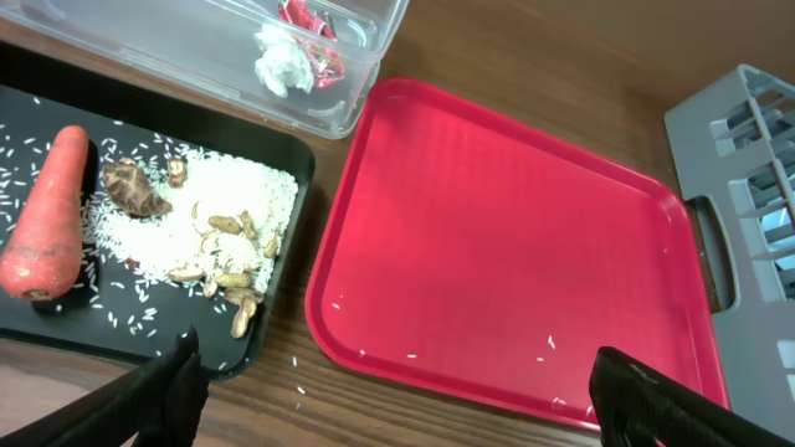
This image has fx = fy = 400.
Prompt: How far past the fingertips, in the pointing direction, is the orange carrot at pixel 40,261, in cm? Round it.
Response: approximately 13 centimetres

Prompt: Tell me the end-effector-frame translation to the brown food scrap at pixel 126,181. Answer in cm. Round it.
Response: left 18 centimetres, then down 2 centimetres, then forward 19 centimetres

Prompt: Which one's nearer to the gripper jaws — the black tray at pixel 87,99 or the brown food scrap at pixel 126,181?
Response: the brown food scrap

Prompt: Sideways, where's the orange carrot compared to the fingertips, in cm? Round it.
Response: left 21 centimetres

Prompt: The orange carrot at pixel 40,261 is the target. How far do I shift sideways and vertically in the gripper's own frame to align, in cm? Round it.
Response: left 21 centimetres, then down 5 centimetres

